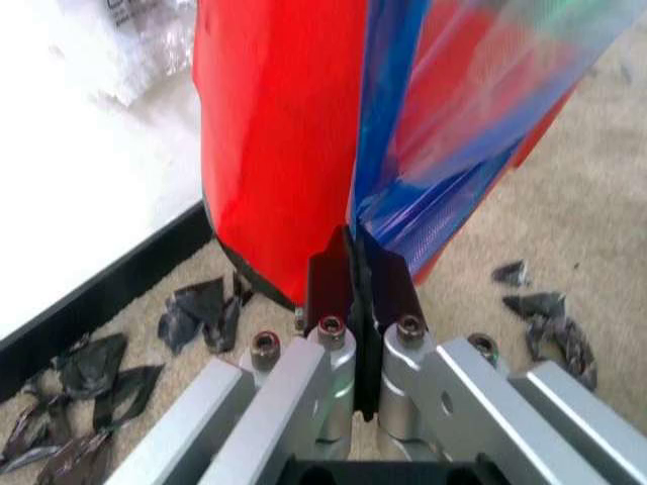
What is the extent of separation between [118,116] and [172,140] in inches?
2.45

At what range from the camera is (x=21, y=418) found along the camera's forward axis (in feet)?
1.119

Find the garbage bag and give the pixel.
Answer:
[445, 172]

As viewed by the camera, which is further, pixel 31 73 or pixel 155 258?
pixel 155 258

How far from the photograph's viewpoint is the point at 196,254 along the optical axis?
1.521 ft

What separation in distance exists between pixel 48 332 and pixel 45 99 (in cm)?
18.9

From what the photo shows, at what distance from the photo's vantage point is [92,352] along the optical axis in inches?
14.76

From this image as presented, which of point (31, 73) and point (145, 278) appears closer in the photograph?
point (31, 73)

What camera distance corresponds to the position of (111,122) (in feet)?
1.148

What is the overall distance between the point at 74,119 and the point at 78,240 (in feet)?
0.328

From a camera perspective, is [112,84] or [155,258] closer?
[112,84]

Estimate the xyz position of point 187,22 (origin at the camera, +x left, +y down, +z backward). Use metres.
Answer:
(0.141, -0.175, -0.345)

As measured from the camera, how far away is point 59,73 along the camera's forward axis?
0.306 m

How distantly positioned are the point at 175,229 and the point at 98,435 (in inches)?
7.66

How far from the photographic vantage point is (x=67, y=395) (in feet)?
1.154

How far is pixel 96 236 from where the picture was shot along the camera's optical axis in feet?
1.228

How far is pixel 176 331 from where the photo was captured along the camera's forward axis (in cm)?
39.5

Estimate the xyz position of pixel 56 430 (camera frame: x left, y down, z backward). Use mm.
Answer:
(272, 143, -335)
